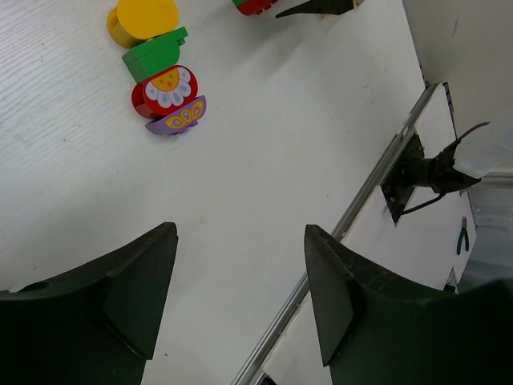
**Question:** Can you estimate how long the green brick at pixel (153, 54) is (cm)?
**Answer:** It comes to about 6.5 centimetres.

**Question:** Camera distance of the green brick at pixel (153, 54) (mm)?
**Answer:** It's about 300 millimetres away.

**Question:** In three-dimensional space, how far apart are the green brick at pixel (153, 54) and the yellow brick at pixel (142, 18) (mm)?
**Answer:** Approximately 33 millimetres.

